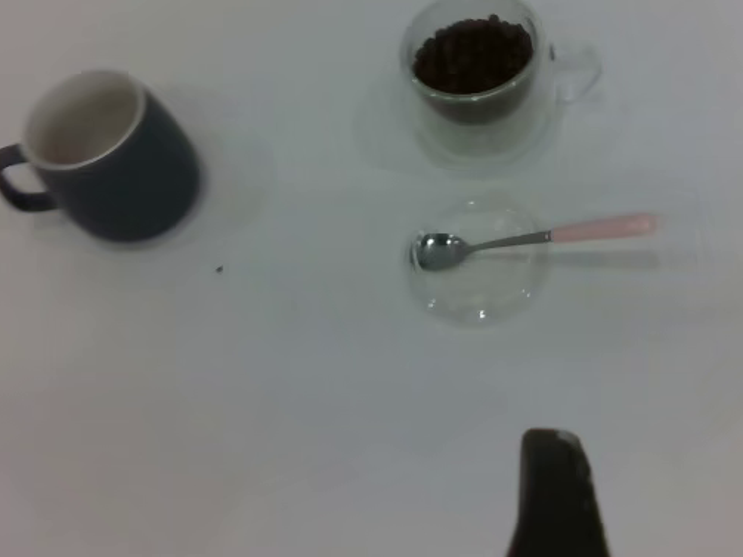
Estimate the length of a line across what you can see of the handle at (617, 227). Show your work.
True size ≈ 6.1 cm
Edge pixels: (551, 237), (656, 222)
Size in pixels = √((656 − 551)² + (237 − 222)²) = 106 px
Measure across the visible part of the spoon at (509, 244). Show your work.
True size ≈ 14.8 cm
Edge pixels: (410, 254), (653, 231)
Size in pixels = √((653 − 410)² + (254 − 231)²) = 244 px
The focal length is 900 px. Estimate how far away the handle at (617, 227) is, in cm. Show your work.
Depth = focal length × true size ÷ size in pixels = 900 × 6.1 ÷ 106 = 51.8 cm
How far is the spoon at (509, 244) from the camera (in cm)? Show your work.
Depth = focal length × true size ÷ size in pixels = 900 × 14.8 ÷ 244 = 54.6 cm
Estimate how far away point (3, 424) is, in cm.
55.6
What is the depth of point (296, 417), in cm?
52.0
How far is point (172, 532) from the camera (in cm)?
50.0
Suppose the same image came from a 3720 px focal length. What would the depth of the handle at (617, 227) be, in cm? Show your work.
Depth = focal length × true size ÷ size in pixels = 3720 × 6.1 ÷ 106 = 214.1 cm
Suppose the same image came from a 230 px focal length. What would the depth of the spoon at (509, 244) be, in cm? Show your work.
Depth = focal length × true size ÷ size in pixels = 230 × 14.8 ÷ 244 = 14.0 cm
